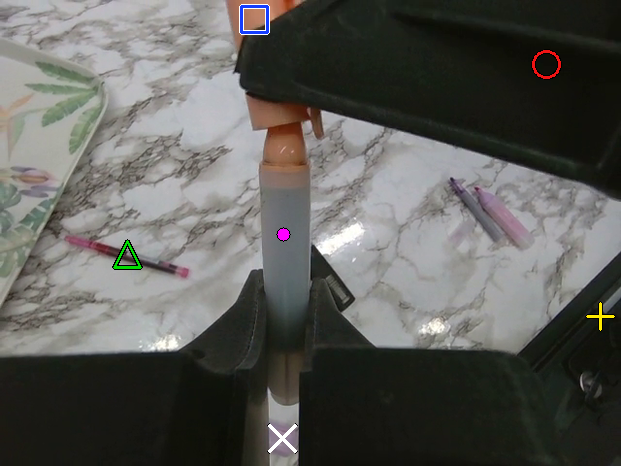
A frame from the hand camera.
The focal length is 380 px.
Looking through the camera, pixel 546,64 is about 8 centimetres away.
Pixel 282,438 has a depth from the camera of 34 centimetres.
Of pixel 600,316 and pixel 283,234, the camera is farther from pixel 600,316.
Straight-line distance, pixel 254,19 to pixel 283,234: 6 centimetres.
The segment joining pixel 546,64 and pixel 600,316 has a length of 54 centimetres.
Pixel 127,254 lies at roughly 36 centimetres from the camera.
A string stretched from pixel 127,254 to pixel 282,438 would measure 22 centimetres.
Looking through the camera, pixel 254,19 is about 9 centimetres away.
